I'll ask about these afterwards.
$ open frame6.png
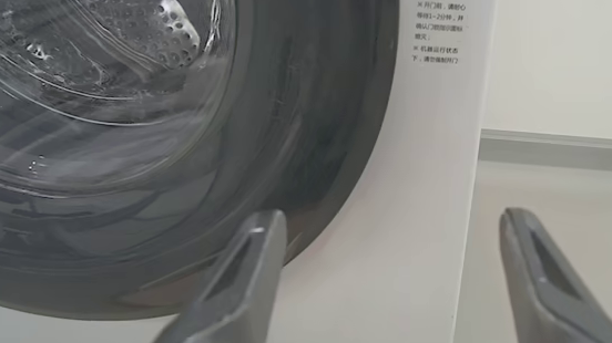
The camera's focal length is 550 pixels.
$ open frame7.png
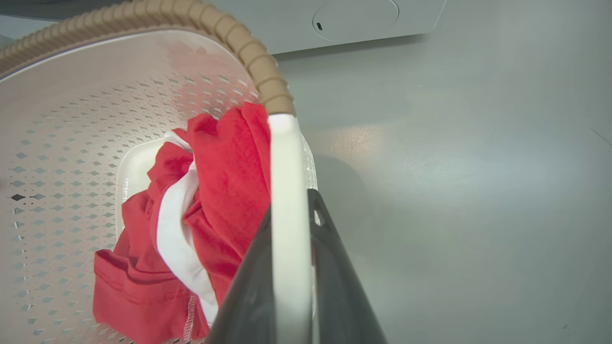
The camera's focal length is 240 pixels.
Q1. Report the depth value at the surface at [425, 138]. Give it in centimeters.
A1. 23.6

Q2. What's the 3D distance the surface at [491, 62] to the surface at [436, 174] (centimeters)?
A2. 12.6

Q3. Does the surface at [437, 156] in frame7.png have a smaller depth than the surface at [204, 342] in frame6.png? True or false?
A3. False

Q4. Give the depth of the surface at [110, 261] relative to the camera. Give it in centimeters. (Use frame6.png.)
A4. 46.0

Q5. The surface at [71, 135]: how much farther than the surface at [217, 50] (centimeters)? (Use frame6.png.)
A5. 6.8

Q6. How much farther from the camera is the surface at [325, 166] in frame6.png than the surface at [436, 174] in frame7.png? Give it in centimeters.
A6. 14.2

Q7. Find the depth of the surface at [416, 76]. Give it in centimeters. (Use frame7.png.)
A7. 23.9

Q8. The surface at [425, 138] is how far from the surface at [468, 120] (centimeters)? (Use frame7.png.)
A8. 4.6

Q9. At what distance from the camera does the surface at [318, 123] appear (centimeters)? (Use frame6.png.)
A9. 36.3

